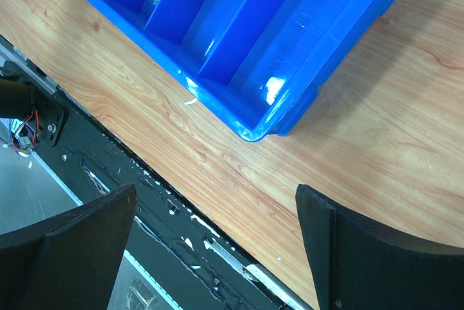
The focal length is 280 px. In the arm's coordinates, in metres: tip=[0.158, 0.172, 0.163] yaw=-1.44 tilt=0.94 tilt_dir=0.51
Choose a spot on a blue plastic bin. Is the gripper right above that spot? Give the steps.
Blue plastic bin: at (252, 51)
Where the gripper would land: (286, 170)
Offset right in the picture ~ -0.035 m
Offset up in the picture ~ 0.124 m
Picture right, in the arm's axes = (cos(yaw), sin(yaw)) = (cos(-1.44), sin(-1.44)) = (0.130, -0.991)
Picture up, in the arm's axes = (-sin(yaw), cos(yaw)) = (0.991, 0.130)
Move = offset right * picture right + offset up * picture up = -0.035 * (0.130, -0.991) + 0.124 * (0.991, 0.130) = (0.118, 0.051) m
Target = tip + move = (0.158, 0.172) + (0.118, 0.051) = (0.276, 0.223) m
Length of the move = sqrt(0.118**2 + 0.051**2) = 0.129 m
Lined up (within 0.02 m)? 0.129 >= 0.02, so no
